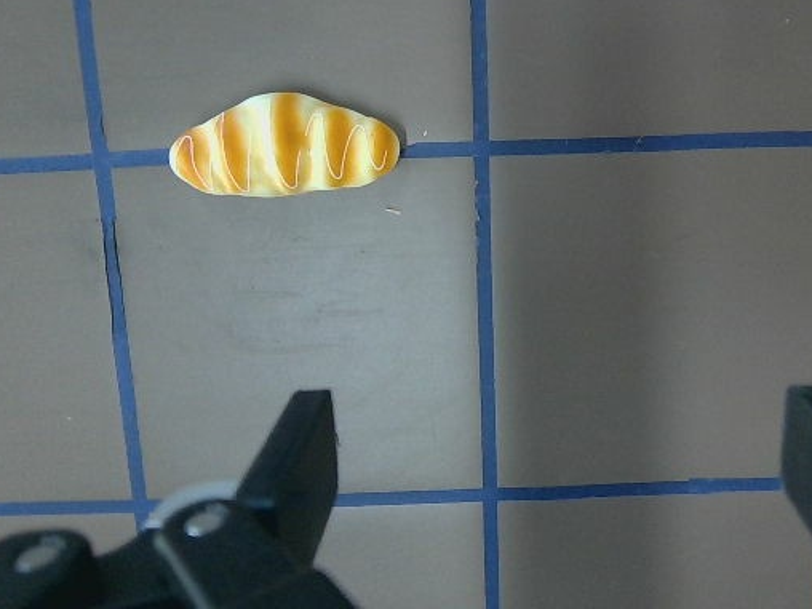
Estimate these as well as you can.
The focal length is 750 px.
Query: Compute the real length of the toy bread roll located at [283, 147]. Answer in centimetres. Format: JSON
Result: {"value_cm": 13.6}
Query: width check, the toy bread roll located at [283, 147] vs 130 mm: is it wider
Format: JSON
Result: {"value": false}
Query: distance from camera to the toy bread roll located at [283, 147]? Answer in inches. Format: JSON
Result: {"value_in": 17.4}
